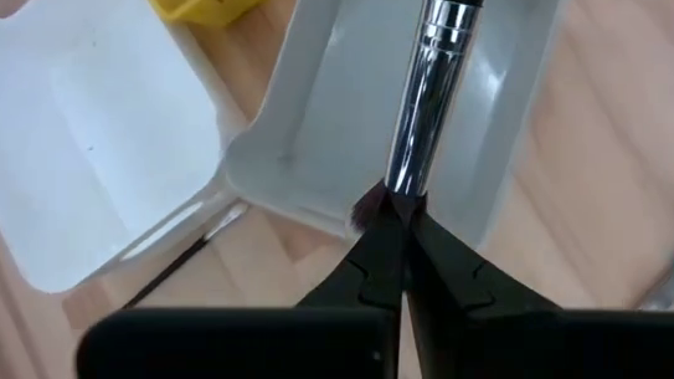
how long is the silver ferrule seen at <399, 180> actually, not in the image
[inches] Reply in plain English. -> It's about 1.8 inches long.
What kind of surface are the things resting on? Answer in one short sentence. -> They are resting on a light wooden surface.
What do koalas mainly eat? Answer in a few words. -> Eucalyptus leaves
For a two-finger grasp, how wide is the silver ferrule seen at <399, 180> in inches? Reply in plain English. -> Roughly 0.4 inches.
What depth would a depth sensor at the camera report for the silver ferrule seen at <399, 180> in inches? Reply in plain English. -> I'd estimate 4.0 inches.
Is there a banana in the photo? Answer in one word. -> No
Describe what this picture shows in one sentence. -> A black gripper holds a brush with a shiny metal ferrule and dark bristles above pale plastic trays, with a thinner dark brush lying nearby.
